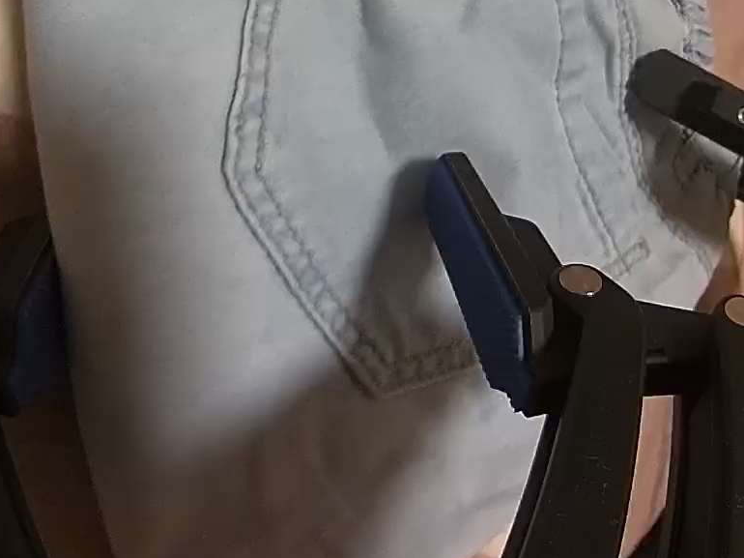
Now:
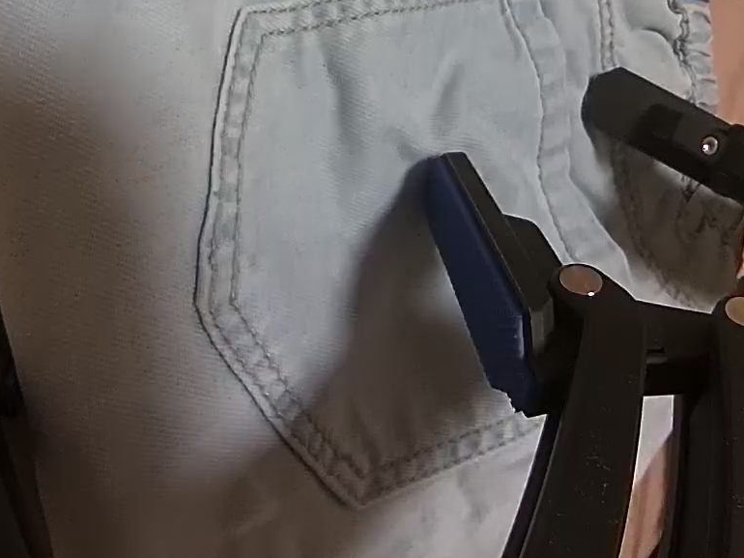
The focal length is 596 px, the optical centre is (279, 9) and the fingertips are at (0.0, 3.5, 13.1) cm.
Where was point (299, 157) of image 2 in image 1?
[326, 53]
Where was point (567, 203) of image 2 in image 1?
[582, 127]
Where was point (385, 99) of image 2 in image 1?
[407, 2]
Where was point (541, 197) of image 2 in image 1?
[558, 119]
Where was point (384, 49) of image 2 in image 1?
out of view
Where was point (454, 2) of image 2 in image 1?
out of view
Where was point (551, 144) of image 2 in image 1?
[569, 68]
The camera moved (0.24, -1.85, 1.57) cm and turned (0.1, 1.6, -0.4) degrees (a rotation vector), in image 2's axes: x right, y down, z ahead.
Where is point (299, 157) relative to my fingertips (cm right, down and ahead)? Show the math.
Same point in image 1: (326, 53)
Lens distortion: small
Without the rotation = (326, 53) rotated by (-0.1, -1.6, 0.4) degrees = (309, 54)
Disparity in y = 54 − 157 = -103 px
Pixels from centre = 54 − 9 = 45 px
Depth = (focal length × move down − pixels from centre × move ahead) ÷ disparity = (596 × (-1.85) − 45 × 1.57) ÷ (-103) = (-1102.6 − 70.65) ÷ (-103) = -1173.25 ÷ (-103) = 11.4 cm
Right of the camera = (x − centre x) × depth ÷ focal length = (299 − 279) × 11.4 ÷ 596 = 0.4 cm
Down from the camera = (y − centre y) × depth ÷ focal length = (157 − 9) × 11.4 ÷ 596 = 2.8 cm
From the fingertips = (right, down, depth) − fingertips = (0.4, 2.8, 11.4) − (0.0, 3.5, 13.1) = (0.4, -0.7, -1.7) cm
Between the fingers? yes
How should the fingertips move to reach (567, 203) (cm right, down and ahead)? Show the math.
Same point in image 1: (582, 127)
Lens distortion: too large to triangulate
Depth by eye ≈ 13.4 cm
Right of the camera ≈ 7.4 cm
Down from the camera ≈ 5.0 cm
From the fingertips = (right, down, depth) − fingertips = (7.4, 5.0, 13.4) − (0.0, 3.5, 13.1) = (7.4, 1.5, 0.3) cm
Between the fingers? no
